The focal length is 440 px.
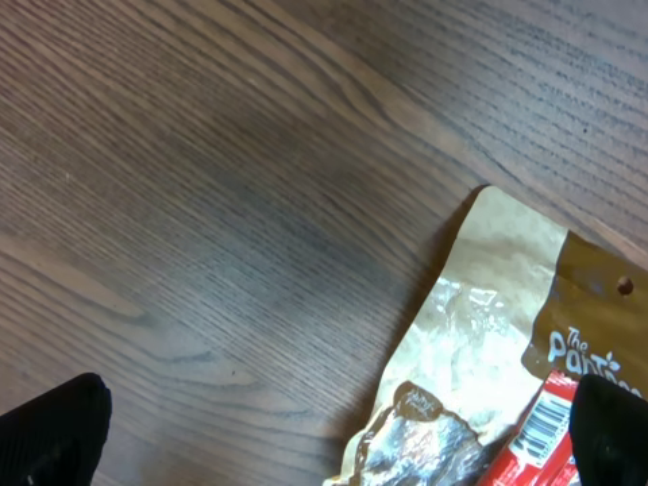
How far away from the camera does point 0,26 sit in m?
0.195

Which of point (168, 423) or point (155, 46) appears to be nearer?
point (155, 46)

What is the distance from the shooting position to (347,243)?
0.205m

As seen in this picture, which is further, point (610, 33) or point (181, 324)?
point (181, 324)

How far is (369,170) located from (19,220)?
0.178 meters

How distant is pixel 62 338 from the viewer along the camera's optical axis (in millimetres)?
244

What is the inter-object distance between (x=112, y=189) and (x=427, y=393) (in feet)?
0.583

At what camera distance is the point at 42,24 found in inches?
7.57

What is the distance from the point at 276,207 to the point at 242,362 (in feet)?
0.287

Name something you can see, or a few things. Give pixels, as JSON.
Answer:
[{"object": "red label", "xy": [548, 417]}]

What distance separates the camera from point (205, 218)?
210mm

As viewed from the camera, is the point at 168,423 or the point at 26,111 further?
the point at 168,423

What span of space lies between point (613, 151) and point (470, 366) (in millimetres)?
108

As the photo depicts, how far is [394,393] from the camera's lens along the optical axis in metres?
0.209

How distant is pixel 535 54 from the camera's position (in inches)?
6.72

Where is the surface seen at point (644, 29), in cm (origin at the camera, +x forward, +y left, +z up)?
(16.3, -12.2, 8.2)

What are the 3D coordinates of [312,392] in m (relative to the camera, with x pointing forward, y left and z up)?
(0.233, 0.006, -0.079)

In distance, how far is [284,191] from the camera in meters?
0.201
